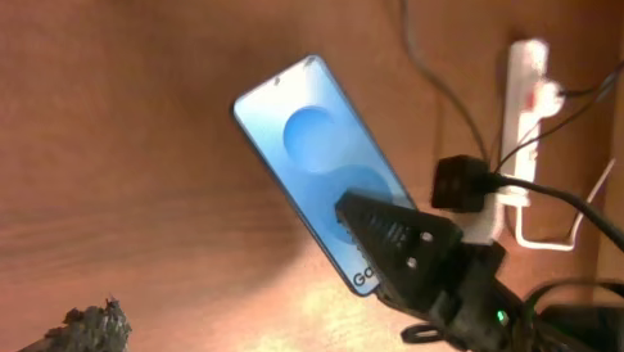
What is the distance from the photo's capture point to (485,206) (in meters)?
0.309

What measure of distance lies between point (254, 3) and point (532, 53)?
416 millimetres

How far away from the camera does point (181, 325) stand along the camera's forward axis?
34.9 centimetres

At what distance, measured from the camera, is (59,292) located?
297 mm

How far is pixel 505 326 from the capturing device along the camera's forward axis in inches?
11.09

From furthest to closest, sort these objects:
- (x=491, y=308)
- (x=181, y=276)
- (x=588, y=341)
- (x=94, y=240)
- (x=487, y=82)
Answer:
(x=487, y=82)
(x=181, y=276)
(x=94, y=240)
(x=491, y=308)
(x=588, y=341)

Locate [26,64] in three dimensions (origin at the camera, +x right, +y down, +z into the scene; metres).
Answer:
(-0.185, -0.072, 0.277)

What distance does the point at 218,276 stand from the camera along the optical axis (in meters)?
0.365

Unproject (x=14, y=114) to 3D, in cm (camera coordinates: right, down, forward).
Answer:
(-19.2, -3.9, 27.5)

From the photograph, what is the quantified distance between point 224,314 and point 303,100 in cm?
20.9

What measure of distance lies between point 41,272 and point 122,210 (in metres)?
0.066

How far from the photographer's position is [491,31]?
0.559m

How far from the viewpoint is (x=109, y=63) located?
304 mm

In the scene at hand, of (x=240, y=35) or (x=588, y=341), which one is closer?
(x=588, y=341)

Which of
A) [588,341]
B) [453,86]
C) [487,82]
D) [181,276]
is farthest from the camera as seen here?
[487,82]

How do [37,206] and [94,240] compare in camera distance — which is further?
[94,240]

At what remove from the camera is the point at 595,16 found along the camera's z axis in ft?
2.426

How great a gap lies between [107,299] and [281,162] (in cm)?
17.5

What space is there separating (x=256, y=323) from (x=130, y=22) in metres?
0.274

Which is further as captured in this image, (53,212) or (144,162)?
(144,162)

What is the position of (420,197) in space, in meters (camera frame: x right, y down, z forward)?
(0.133, 0.026, 0.507)

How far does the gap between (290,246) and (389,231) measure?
0.152m

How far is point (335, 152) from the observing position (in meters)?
0.281
